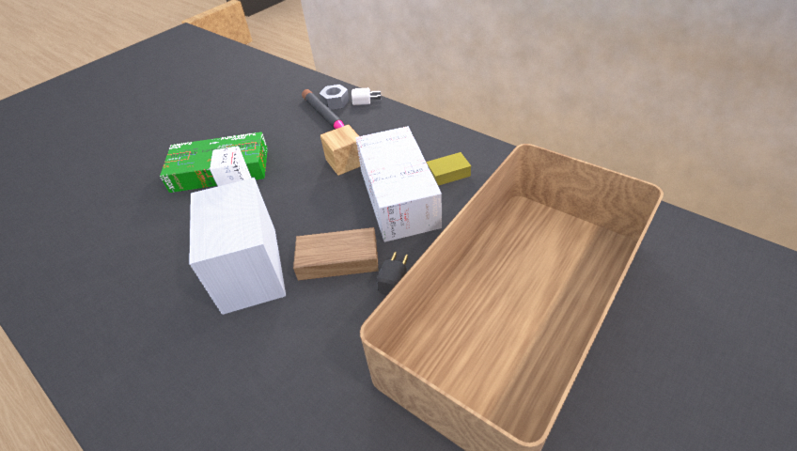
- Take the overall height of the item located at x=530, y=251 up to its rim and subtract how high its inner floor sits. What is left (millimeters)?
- approximately 75 millimeters
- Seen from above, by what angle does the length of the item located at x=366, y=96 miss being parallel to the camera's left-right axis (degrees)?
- approximately 1 deg
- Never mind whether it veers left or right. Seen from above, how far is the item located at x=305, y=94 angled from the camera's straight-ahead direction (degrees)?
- approximately 28 deg
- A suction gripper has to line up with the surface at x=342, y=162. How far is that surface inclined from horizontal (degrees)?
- approximately 90 deg
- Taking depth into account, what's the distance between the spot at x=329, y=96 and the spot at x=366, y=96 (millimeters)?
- approximately 57 millimeters
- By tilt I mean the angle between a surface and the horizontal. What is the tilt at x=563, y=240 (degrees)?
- approximately 0 deg
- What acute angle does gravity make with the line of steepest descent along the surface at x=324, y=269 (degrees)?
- approximately 1 deg
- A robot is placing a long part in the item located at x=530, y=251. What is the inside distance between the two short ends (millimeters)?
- approximately 284 millimeters
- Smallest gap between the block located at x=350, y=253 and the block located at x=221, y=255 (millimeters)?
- approximately 15 millimeters
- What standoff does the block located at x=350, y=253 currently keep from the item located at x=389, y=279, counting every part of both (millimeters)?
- approximately 9 millimeters
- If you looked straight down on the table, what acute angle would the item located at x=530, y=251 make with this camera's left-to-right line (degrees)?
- approximately 54 deg
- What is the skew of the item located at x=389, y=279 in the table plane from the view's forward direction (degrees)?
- approximately 23 deg
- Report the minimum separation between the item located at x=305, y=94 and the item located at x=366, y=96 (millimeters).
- approximately 39 millimeters
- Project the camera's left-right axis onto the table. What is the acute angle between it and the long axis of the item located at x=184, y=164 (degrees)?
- approximately 8 deg
